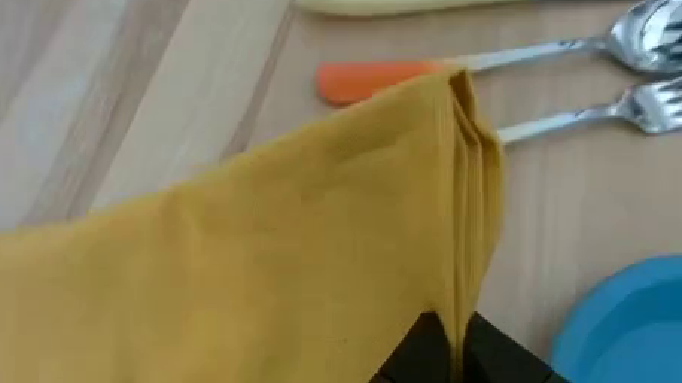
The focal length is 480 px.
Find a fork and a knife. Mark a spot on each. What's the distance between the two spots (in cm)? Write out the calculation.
Fork: at (666, 105), depth: about 20.9 cm
Knife: at (387, 0), depth: about 21.0 cm
Offset in the image plane: about 13.0 cm
Depth offset = 21.0 - 20.9 = 0.1 cm
Straight-line distance = sqrt(offset in the image plane^2 + depth offset^2) = sqrt(13.0^2 + 0.1^2) = 13.0 cm
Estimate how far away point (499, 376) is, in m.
0.072
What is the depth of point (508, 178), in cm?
19.6
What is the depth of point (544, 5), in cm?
22.8
